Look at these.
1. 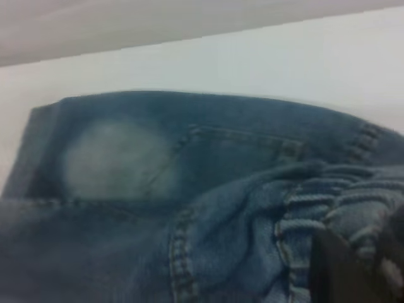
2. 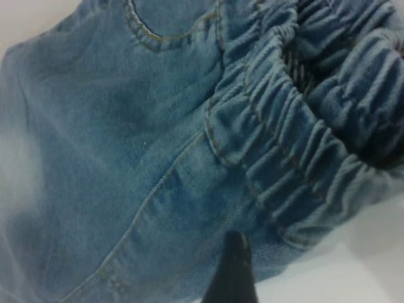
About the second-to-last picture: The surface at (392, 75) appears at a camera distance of 12.1 inches.
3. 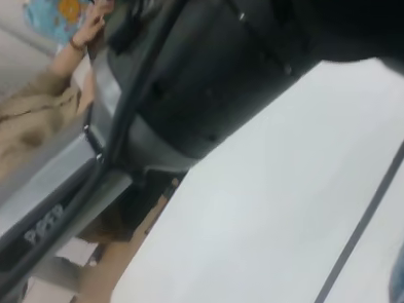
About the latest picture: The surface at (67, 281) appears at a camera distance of 122.8 inches.
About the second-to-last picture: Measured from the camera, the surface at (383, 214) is 7.4 inches away.
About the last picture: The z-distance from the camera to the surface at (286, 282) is 21.6 inches.
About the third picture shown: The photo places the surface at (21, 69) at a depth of 109.3 inches.
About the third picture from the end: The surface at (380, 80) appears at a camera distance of 12.2 inches.
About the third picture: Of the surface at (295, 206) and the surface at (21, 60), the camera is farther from the surface at (21, 60).
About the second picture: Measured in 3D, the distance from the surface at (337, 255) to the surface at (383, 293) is 1.1 inches.
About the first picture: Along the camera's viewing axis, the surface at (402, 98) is 11.6 inches out.
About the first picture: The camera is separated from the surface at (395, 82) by 11.9 inches.
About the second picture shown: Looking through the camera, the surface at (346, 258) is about 7.9 inches away.
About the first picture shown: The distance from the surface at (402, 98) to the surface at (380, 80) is 1.0 inches.
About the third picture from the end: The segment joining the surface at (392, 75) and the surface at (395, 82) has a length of 0.3 inches.
